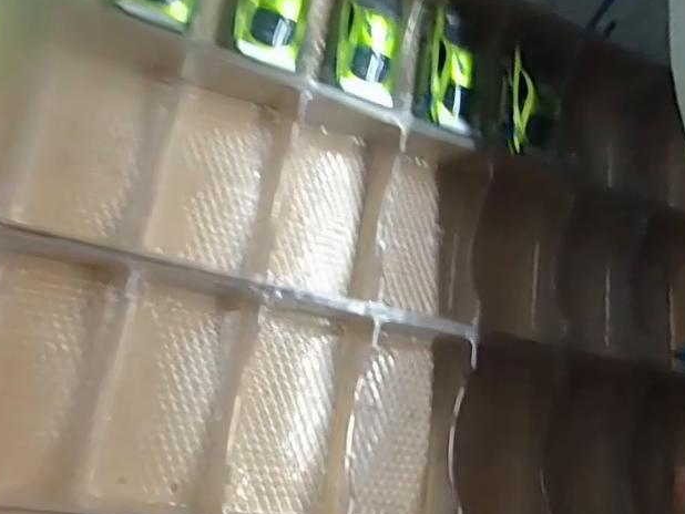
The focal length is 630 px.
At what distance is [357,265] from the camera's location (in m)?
0.488

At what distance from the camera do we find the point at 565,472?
0.473 metres

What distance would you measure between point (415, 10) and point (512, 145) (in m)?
0.140

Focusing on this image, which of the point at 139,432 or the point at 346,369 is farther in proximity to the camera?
the point at 346,369

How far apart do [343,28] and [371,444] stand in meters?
0.321

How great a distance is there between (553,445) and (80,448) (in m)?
0.337

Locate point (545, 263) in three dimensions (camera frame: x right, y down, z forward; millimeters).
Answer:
(177, 6, 529)

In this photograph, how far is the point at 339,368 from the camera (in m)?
0.461

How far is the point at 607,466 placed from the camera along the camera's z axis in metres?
0.471

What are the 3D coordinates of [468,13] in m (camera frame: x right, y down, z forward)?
(0.111, -0.209, 0.542)

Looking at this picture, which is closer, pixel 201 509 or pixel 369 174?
pixel 201 509

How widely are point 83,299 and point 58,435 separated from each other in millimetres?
85

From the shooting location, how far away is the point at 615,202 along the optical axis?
1.859ft

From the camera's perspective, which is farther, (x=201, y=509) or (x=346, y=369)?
(x=346, y=369)

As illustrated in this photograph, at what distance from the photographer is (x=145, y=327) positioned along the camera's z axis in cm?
42.3

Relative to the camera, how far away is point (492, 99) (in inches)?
22.34

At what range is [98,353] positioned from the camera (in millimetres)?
411

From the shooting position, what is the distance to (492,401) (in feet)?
1.674

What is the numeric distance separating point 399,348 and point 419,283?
5.5 centimetres

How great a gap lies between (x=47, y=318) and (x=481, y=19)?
1.363 feet

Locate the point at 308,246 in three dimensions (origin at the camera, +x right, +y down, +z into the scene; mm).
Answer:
(-24, -7, 485)
